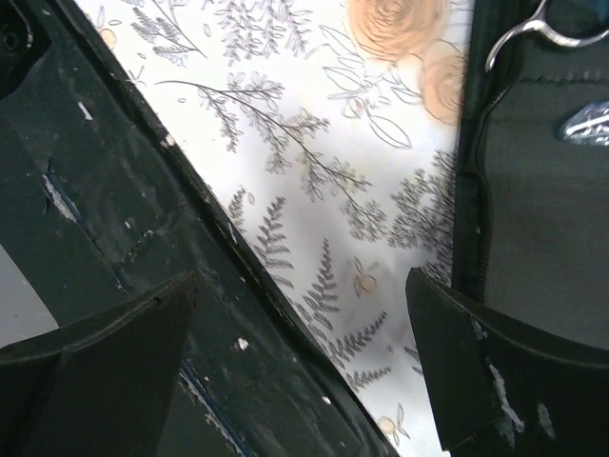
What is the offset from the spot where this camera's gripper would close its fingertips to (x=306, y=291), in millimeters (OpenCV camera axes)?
(2, 9, 32)

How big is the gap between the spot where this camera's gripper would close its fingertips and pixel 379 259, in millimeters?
41

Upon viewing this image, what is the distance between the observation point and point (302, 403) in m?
0.20

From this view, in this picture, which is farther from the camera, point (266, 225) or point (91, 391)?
point (266, 225)

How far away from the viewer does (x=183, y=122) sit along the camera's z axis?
7.12 inches

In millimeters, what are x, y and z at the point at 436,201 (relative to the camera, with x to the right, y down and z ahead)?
(56, -13, 159)

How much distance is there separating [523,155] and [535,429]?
11.0cm

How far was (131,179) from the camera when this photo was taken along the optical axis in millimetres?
197

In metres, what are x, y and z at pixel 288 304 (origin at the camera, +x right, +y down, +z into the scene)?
(-0.008, 0.036, 0.188)

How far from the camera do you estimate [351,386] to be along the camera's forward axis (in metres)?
0.18

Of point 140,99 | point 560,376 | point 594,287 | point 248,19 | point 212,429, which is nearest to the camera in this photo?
point 560,376

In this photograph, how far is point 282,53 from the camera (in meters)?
0.16

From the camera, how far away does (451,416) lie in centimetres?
10.5

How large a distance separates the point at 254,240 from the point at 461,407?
0.379 ft

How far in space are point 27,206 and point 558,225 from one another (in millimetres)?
268

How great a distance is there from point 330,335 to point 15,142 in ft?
0.67

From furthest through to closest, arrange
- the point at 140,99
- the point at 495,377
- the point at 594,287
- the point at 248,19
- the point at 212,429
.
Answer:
the point at 212,429, the point at 140,99, the point at 248,19, the point at 594,287, the point at 495,377

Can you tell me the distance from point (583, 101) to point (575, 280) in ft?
0.22

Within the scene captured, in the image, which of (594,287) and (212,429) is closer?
(594,287)

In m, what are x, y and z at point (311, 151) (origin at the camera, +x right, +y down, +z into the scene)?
(0.003, -0.036, 0.169)

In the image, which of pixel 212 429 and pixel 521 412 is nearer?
pixel 521 412

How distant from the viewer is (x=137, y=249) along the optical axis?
0.665 feet

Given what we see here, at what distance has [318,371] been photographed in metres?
0.19

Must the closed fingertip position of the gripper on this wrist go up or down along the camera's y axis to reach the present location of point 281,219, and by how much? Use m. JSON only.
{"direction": "up", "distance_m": 0.025}

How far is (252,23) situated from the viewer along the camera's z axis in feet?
0.54

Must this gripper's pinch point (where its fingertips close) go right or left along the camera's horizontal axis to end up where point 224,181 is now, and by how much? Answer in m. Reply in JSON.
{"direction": "left", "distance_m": 0.038}

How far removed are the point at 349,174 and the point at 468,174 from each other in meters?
0.05
